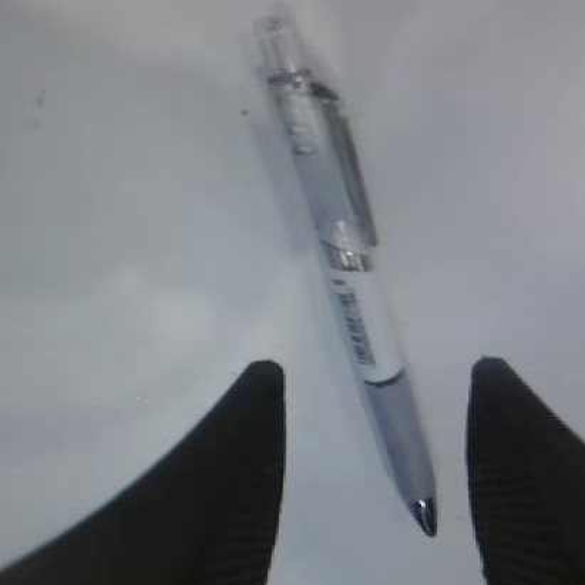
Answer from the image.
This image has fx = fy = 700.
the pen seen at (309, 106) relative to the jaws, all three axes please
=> 0.6 in to the left / 1.6 in up / 2.4 in forward
